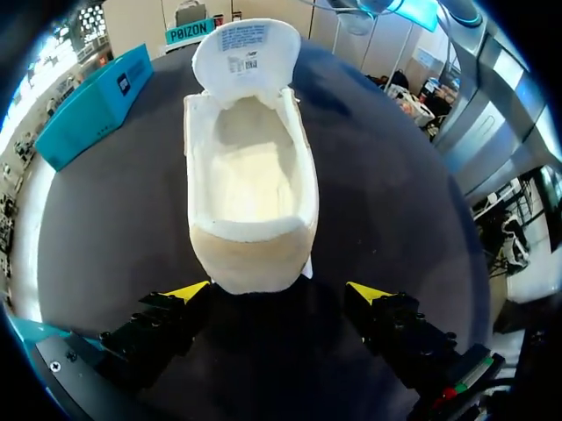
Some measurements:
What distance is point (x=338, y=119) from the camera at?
0.270 m
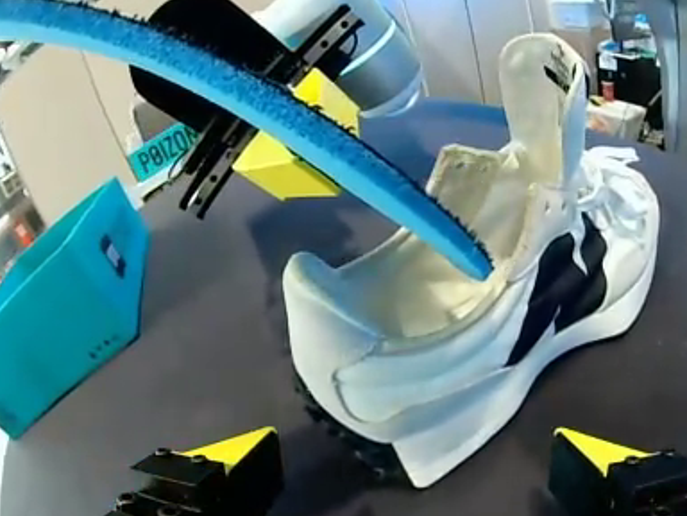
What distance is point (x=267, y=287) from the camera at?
0.369 m
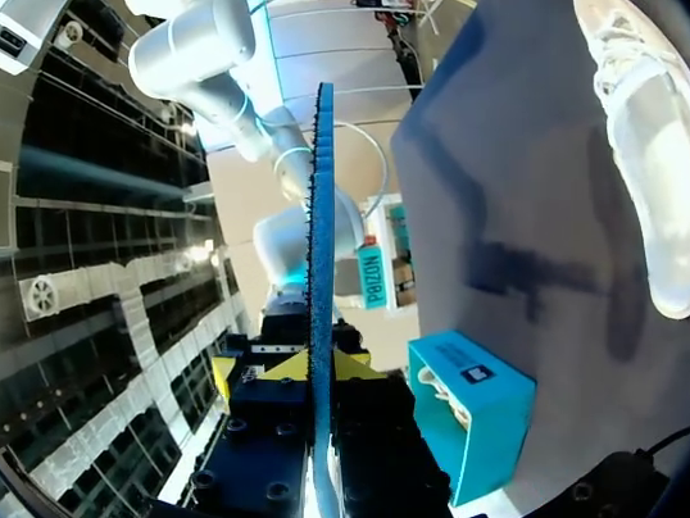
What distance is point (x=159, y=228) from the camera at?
4.948 m
